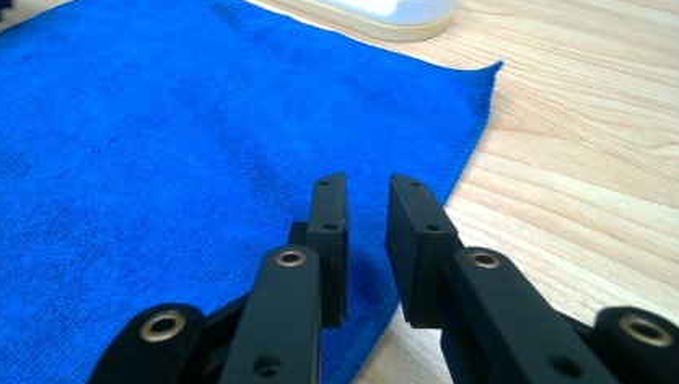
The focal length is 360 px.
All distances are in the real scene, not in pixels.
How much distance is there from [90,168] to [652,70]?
0.287m

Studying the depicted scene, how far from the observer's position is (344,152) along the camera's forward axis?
0.527ft

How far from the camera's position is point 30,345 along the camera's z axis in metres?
0.108

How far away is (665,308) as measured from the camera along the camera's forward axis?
0.118 meters

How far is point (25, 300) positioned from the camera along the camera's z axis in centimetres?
12.3

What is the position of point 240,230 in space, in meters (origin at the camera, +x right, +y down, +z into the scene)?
(-0.037, 0.014, 0.131)

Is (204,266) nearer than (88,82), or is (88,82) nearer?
(204,266)

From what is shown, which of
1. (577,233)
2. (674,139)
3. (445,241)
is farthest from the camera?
(674,139)

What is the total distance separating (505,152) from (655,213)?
0.060 metres

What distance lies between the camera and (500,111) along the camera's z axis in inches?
6.92

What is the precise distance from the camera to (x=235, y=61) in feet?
0.654

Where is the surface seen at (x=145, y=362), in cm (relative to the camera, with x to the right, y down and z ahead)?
(-2.8, 2.5, 5.1)

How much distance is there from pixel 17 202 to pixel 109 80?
80mm

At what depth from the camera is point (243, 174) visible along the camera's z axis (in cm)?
15.3

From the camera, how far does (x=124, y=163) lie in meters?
0.157

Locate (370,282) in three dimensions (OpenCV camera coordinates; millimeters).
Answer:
(10, 28, 111)

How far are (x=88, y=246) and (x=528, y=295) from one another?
0.483 feet

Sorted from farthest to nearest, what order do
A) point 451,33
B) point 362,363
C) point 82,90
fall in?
point 451,33, point 82,90, point 362,363

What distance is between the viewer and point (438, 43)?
21.2cm

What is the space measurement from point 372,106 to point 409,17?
66mm

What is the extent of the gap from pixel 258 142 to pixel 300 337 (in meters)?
0.121

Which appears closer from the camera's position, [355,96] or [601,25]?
[355,96]

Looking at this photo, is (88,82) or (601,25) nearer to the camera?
(88,82)
